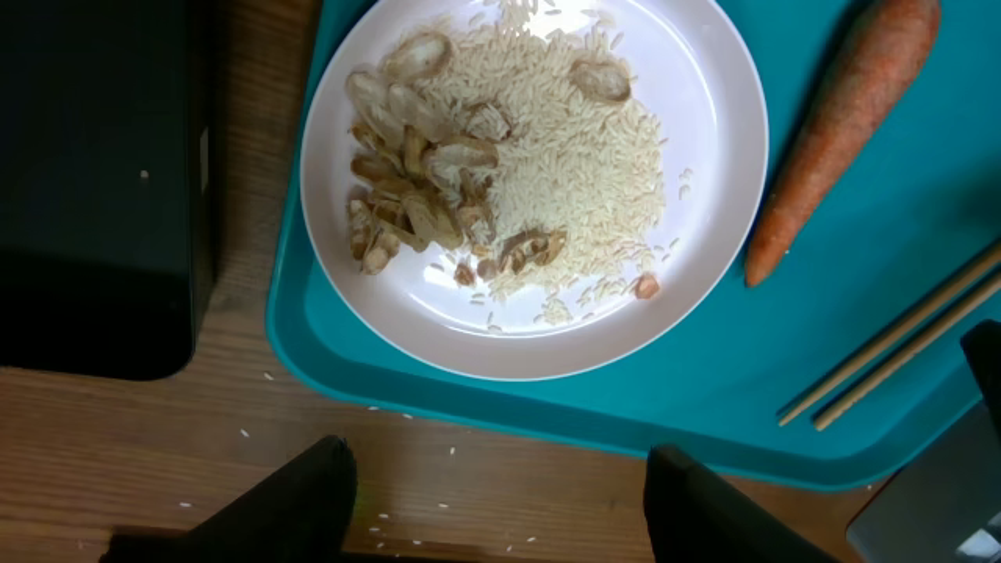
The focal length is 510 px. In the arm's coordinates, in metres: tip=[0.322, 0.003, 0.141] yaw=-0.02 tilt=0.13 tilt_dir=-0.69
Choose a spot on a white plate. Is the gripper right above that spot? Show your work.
White plate: pixel (682, 47)
Spot straight below the gripper: (468, 207)
Gap right in the picture ≈ 0.083 m
Gap up in the picture ≈ 0.057 m
Picture right, in the arm's axes = (cos(yaw), sin(yaw)) = (cos(-0.02), sin(-0.02)) = (1.000, -0.020)
Picture up, in the arm's axes = (-sin(yaw), cos(yaw)) = (0.020, 1.000)
Move = gap right × picture right + gap up × picture up = 0.083 × (1.000, -0.020) + 0.057 × (0.020, 1.000) = (0.084, 0.055) m
Target = tip + move = (0.322, 0.003) + (0.084, 0.055) = (0.406, 0.058) m
Distance to move = √(0.084² + 0.055²) = 0.100 m
Lined up (within 0.02 m)? 0.100 ≥ 0.02, so no
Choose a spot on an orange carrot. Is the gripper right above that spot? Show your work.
Orange carrot: pixel (873, 71)
Spot straight below the gripper: (468, 207)
Gap right in the picture ≈ 0.150 m
Gap up in the picture ≈ 0.051 m
Picture right, in the arm's axes = (cos(yaw), sin(yaw)) = (cos(-0.02), sin(-0.02)) = (1.000, -0.020)
Picture up, in the arm's axes = (-sin(yaw), cos(yaw)) = (0.020, 1.000)
Move = gap right × picture right + gap up × picture up = 0.150 × (1.000, -0.020) + 0.051 × (0.020, 1.000) = (0.151, 0.048) m
Target = tip + move = (0.322, 0.003) + (0.151, 0.048) = (0.473, 0.051) m
Distance to move = √(0.151² + 0.048²) = 0.158 m
Lined up (within 0.02 m)? 0.158 ≥ 0.02, so no
